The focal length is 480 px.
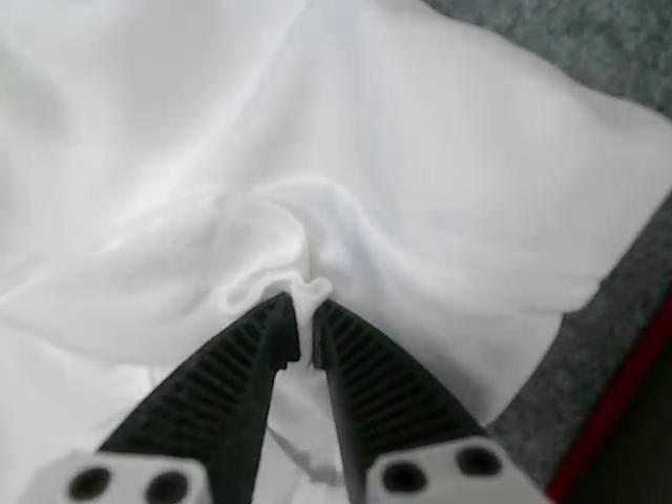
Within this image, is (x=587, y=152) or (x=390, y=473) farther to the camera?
(x=587, y=152)

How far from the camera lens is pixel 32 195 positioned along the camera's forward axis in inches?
4.56

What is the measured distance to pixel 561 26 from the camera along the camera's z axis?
10.8 cm

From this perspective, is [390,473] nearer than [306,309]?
Yes

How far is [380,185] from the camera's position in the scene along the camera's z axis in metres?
0.115

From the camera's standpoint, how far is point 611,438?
12.9 cm

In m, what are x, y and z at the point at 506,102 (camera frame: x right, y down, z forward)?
(0.040, -0.033, 0.109)

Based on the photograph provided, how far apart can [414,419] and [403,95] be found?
7.0cm

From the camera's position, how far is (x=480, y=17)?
0.107 metres

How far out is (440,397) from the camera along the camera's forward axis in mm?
91

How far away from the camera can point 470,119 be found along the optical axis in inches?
4.34

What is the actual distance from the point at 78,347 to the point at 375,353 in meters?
0.077

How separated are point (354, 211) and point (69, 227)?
0.070 meters

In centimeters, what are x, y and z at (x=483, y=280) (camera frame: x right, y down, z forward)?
(3.8, 0.8, 11.7)

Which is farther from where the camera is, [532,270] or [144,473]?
[532,270]

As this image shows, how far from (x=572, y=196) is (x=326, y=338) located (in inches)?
2.64

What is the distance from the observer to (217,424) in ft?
0.283

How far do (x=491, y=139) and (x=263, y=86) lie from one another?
0.054 metres

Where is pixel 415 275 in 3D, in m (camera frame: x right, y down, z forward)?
(0.021, 0.007, 0.118)

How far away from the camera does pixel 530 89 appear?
4.28 inches

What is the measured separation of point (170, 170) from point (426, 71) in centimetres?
6.4
